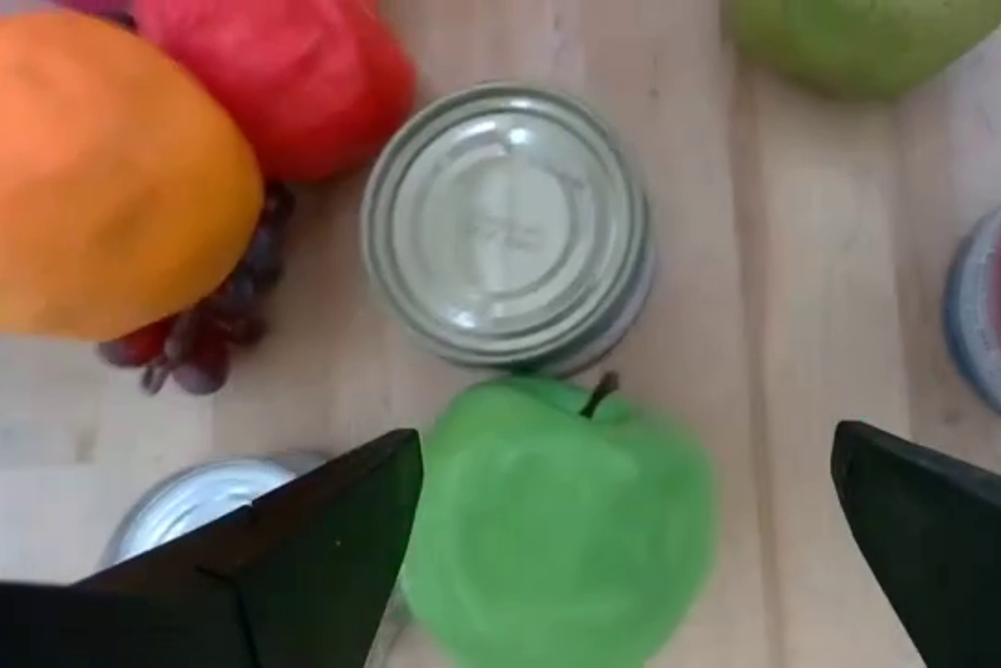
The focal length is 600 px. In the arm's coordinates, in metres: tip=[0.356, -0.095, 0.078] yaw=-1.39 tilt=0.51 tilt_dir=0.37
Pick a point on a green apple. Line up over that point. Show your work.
Green apple: pixel (555, 529)
Going straight down, the gripper lands at: (625, 442)
Error right in the picture ≈ -0.016 m
Error up in the picture ≈ -0.018 m
Picture right, in the arm's axes = (cos(yaw), sin(yaw)) = (cos(-1.39), sin(-1.39)) = (0.180, -0.984)
Picture up, in the arm's axes = (-sin(yaw), cos(yaw)) = (0.984, 0.180)
Move = error right × picture right + error up × picture up = -0.016 × (0.180, -0.984) + (-0.018) × (0.984, 0.180) = (-0.021, 0.013) m
Goal = tip + move = (0.356, -0.095) + (-0.021, 0.013) = (0.335, -0.082) m
Distance to move = √((-0.021)² + 0.013²) = 0.025 m
Lined up before the move (within 0.02 m)? 0.025 ≥ 0.02, so no
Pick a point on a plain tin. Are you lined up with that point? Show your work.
Plain tin: pixel (505, 223)
Going straight down, the gripper lands at: (625, 442)
Error right in the picture ≈ -0.032 m
Error up in the picture ≈ 0.058 m
Picture right, in the arm's axes = (cos(yaw), sin(yaw)) = (cos(-1.39), sin(-1.39)) = (0.180, -0.984)
Picture up, in the arm's axes = (-sin(yaw), cos(yaw)) = (0.984, 0.180)
Move = error right × picture right + error up × picture up = -0.032 × (0.180, -0.984) + 0.058 × (0.984, 0.180) = (0.051, 0.042) m
Goal = tip + move = (0.356, -0.095) + (0.051, 0.042) = (0.407, -0.053) m
Distance to move = √(0.051² + 0.042²) = 0.066 m
Lined up (within 0.02 m)? 0.066 ≥ 0.02, so no
